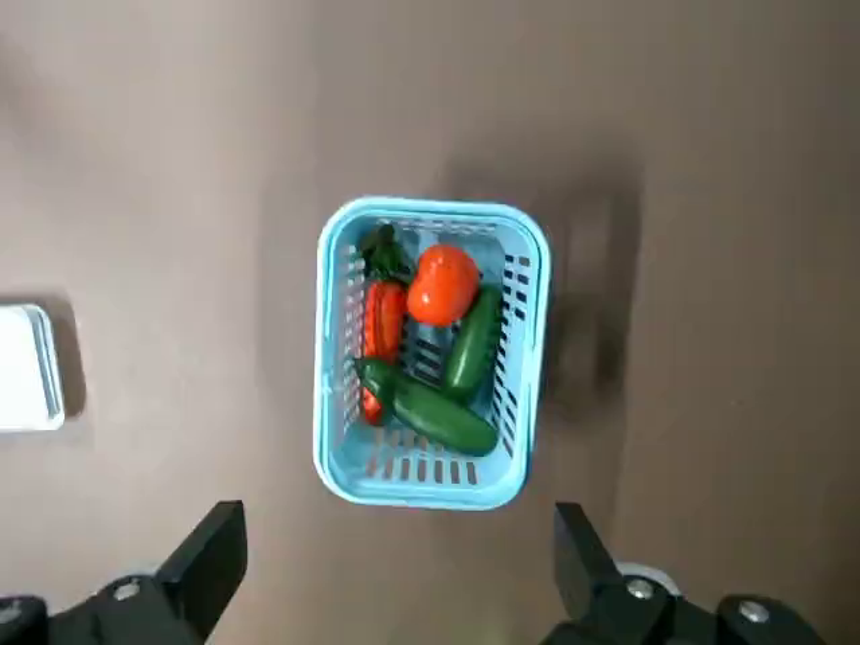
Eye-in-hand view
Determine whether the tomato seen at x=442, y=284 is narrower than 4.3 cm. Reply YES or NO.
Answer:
NO
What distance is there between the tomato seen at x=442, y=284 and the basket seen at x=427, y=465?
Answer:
roughly 18.6 cm
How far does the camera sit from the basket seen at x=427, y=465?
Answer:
It's 53.2 cm away.
